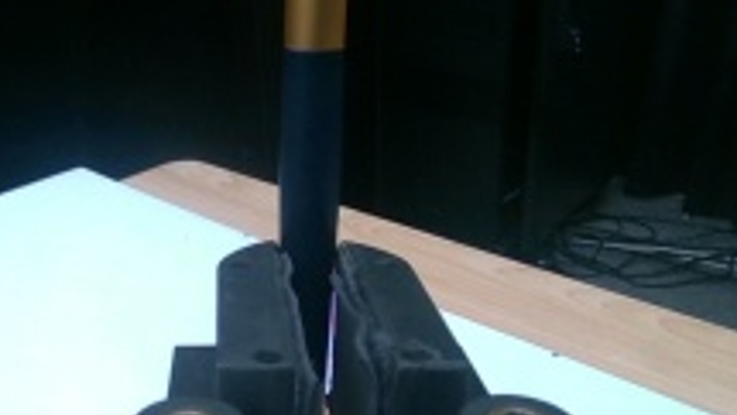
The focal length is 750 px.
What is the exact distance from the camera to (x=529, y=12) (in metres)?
1.442

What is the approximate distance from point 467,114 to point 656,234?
0.728 m

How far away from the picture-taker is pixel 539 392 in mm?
315

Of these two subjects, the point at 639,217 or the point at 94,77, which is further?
the point at 639,217

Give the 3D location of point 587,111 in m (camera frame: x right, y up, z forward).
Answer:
(0.477, 0.209, 1.785)

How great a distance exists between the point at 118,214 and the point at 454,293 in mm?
226

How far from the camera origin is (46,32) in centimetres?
95.7

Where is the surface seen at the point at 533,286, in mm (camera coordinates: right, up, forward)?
(89, -45, 432)

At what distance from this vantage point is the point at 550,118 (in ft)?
5.153

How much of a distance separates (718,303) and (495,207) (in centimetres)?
52.4

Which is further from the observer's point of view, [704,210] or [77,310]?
[704,210]

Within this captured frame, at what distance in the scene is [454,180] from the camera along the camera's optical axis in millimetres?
1617

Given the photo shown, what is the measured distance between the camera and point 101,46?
3.454ft

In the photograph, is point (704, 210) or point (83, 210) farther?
point (704, 210)

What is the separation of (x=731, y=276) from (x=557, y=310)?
158.2cm

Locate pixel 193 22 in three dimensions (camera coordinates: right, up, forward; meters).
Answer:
(-0.291, 0.307, 1.227)

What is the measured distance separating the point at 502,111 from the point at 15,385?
130.4 centimetres

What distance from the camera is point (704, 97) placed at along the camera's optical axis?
197.7cm

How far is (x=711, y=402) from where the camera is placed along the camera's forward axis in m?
0.340

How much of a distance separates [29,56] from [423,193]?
91.9 cm

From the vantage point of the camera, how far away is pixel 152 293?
0.386 m

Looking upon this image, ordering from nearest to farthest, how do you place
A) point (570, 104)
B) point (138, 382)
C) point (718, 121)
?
point (138, 382) → point (570, 104) → point (718, 121)

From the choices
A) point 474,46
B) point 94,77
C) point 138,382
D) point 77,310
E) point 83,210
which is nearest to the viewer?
point 138,382
